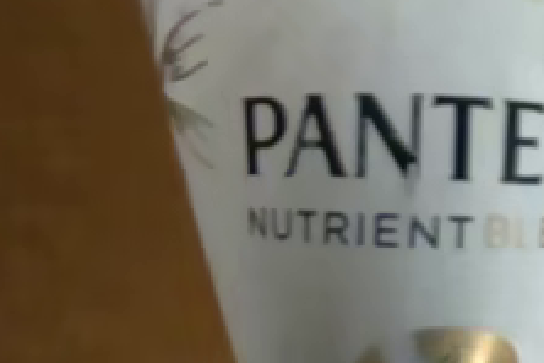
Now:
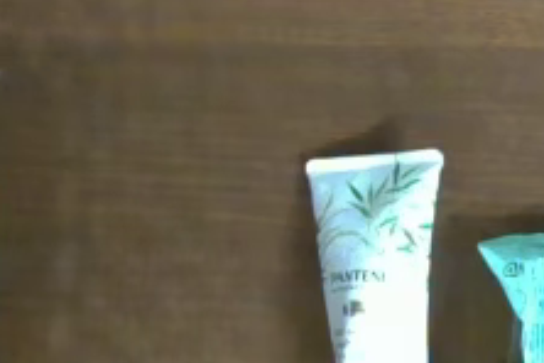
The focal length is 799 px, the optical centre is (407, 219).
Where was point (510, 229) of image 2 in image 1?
hidden
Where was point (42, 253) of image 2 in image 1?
out of view
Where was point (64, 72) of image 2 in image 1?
out of view
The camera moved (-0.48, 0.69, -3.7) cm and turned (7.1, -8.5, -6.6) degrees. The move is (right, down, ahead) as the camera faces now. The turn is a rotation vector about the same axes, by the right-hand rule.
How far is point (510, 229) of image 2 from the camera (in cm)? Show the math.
Match in image 1: hidden, so can't triangulate
Estimated depth: about 44.3 cm
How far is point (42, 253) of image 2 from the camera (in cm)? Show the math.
Match in image 1: out of view, so can't triangulate
Estimated depth: about 43.6 cm
